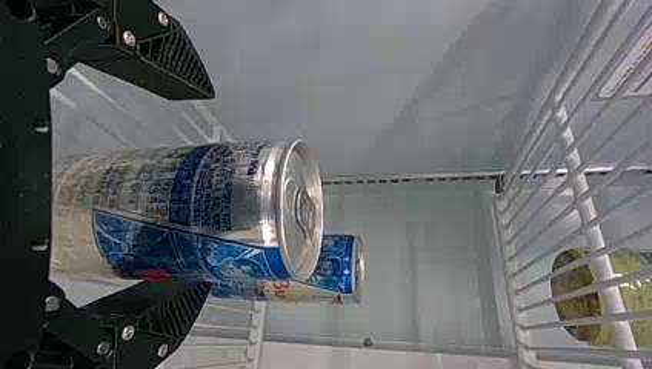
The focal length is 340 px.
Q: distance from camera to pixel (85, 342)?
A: Approximately 9.3 centimetres.
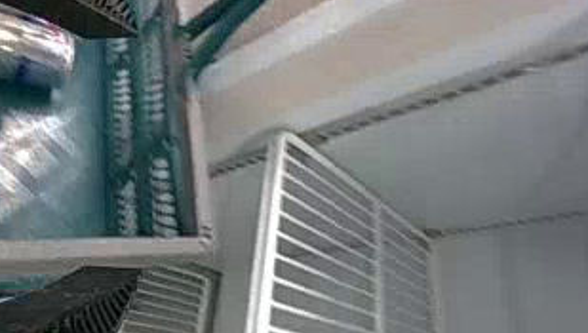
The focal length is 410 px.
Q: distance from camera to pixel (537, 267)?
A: Approximately 50.1 centimetres.
